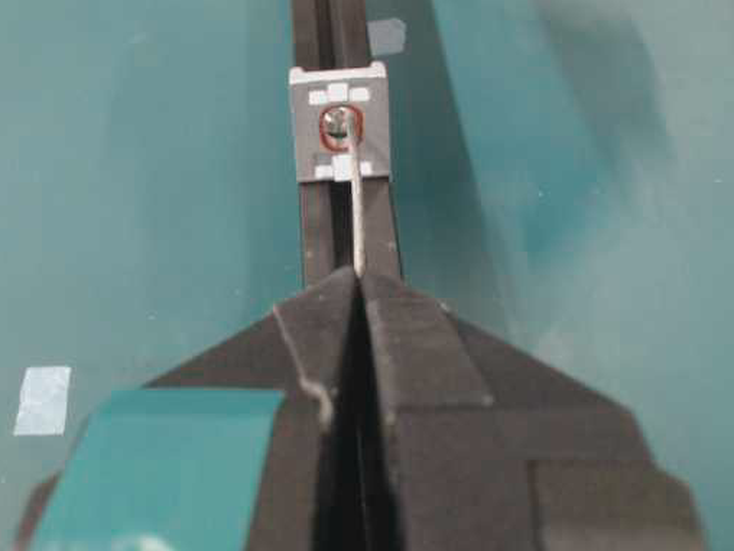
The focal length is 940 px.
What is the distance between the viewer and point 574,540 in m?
0.067

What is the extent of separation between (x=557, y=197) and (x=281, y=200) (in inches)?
2.90

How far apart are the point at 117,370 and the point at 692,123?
0.573ft

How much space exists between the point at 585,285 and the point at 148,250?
0.109 m

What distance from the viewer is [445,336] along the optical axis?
0.358 feet

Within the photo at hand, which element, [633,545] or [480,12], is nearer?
[633,545]

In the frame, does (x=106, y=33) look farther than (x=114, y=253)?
Yes

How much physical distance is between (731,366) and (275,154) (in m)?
0.129

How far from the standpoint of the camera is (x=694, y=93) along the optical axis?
28.1cm

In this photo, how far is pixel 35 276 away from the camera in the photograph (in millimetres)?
230

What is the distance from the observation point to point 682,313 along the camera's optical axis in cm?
22.6

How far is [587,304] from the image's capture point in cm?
22.7

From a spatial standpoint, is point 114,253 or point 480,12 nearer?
point 114,253

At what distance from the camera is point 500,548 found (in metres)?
0.067

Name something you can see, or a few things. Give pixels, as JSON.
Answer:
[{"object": "thin pale wire", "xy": [359, 208]}]

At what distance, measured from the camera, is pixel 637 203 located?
0.822 feet

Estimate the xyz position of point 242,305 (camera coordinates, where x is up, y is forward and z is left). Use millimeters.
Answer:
(-7, 225, 30)

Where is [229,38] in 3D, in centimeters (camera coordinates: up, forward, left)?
(7.5, 29.4, 4.3)
